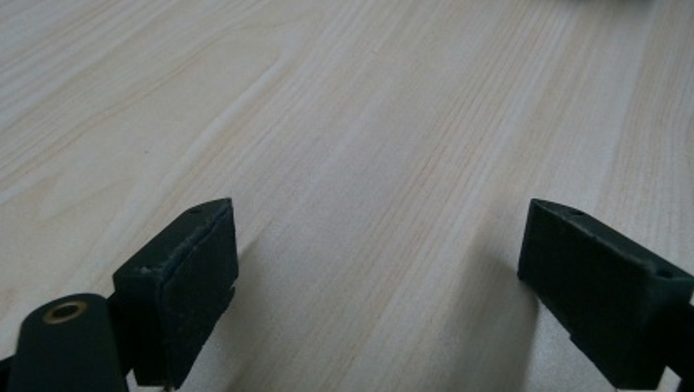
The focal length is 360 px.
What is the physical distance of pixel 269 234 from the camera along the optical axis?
0.353 feet

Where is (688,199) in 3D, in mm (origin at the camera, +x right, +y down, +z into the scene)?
(108, 1, 114)

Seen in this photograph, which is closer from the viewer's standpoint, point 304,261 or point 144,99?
point 304,261

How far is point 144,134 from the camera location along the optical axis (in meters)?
0.125

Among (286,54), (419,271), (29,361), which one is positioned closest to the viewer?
(29,361)

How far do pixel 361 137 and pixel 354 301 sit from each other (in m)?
0.055

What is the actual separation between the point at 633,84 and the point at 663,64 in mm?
19

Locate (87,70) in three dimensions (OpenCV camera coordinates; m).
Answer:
(-0.101, -0.049, 0.140)

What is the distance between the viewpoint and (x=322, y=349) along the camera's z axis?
9.3 centimetres

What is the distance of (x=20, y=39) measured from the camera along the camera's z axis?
5.83 inches

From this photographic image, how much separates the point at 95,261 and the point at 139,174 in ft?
0.097

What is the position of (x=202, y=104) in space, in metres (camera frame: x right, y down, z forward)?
(-0.053, -0.033, 0.132)

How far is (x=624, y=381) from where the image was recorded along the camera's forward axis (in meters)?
0.064

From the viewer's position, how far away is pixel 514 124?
12.8 centimetres

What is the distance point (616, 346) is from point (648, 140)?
93 mm

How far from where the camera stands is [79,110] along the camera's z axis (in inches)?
5.12

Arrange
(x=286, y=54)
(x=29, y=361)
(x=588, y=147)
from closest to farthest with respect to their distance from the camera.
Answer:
(x=29, y=361) < (x=588, y=147) < (x=286, y=54)

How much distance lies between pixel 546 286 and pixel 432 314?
29 mm

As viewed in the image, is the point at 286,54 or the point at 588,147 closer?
the point at 588,147

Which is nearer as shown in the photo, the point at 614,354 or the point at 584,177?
the point at 614,354

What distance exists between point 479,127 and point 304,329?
0.291ft

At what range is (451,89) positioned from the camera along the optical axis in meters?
0.136

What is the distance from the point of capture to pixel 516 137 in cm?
12.5
